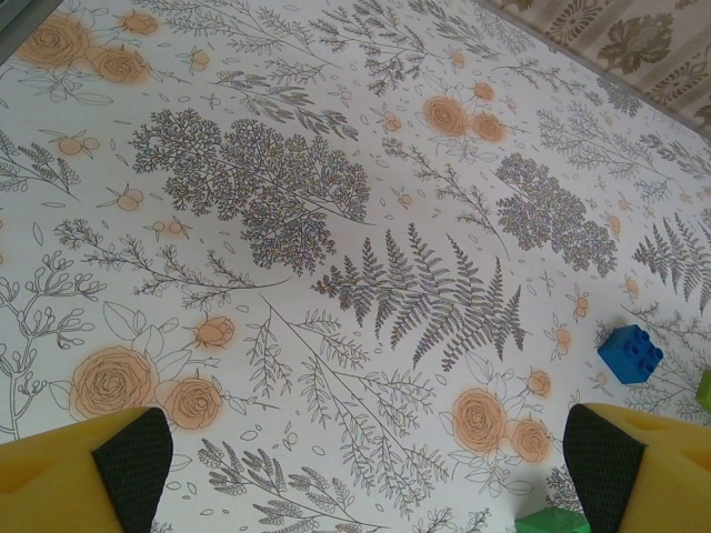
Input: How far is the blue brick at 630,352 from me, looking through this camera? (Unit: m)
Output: 0.315m
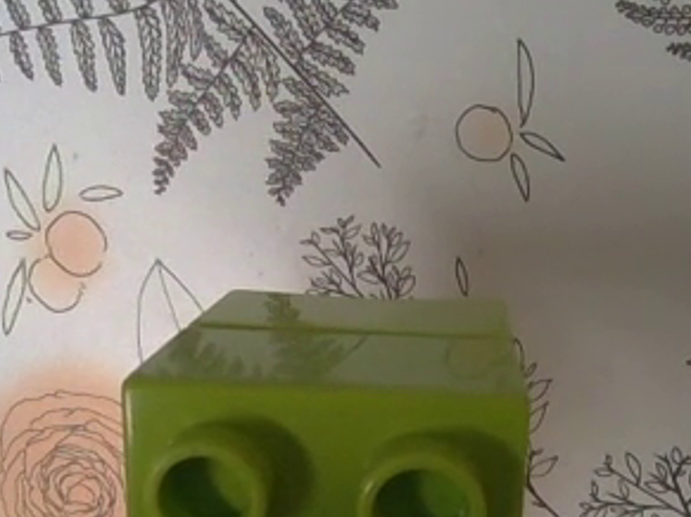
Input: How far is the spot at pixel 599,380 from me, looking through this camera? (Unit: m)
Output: 0.143m
